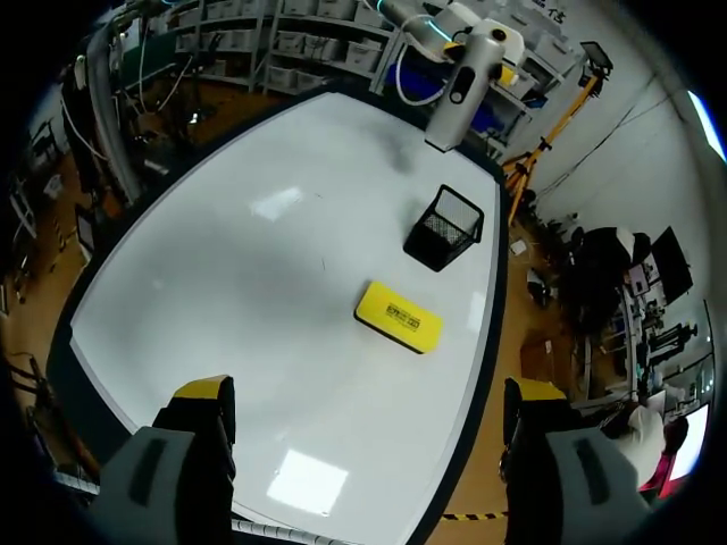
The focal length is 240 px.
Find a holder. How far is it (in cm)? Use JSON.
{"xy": [443, 227], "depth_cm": 30.2}
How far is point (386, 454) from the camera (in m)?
0.230
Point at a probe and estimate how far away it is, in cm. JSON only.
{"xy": [460, 85], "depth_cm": 20.9}
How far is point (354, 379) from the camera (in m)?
0.264
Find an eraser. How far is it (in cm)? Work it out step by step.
Location: (398, 319)
Edges: (361, 296), (438, 341)
Apparent size = √((438 − 361)² + (341 − 296)²) = 89 px
True size ≈ 11.2 cm
Distance = focal length × true size / apparent size = 240 × 11.2 / 89 = 30.2 cm
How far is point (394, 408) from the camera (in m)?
0.260
